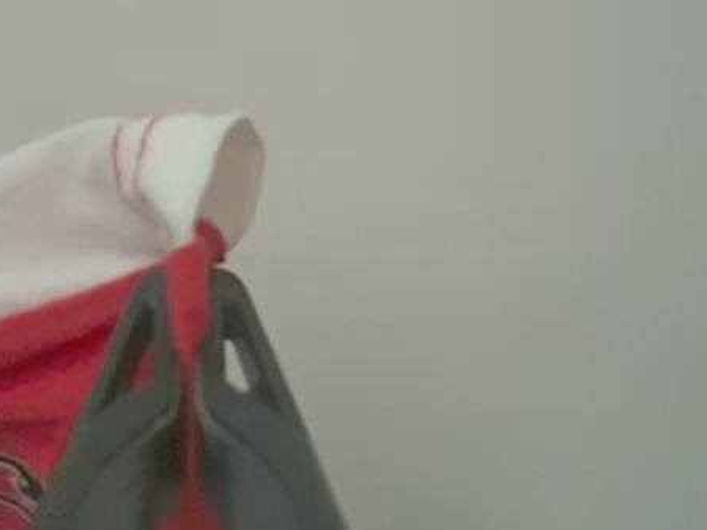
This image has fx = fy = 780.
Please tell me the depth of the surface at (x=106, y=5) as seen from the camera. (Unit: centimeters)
38 centimeters
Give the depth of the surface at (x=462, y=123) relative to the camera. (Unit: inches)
15 inches
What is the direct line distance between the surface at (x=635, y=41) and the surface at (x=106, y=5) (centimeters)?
26 centimeters
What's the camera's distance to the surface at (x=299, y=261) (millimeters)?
416 millimeters
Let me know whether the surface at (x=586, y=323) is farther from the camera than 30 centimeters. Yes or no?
Yes
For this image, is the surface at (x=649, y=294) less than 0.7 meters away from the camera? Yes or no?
Yes
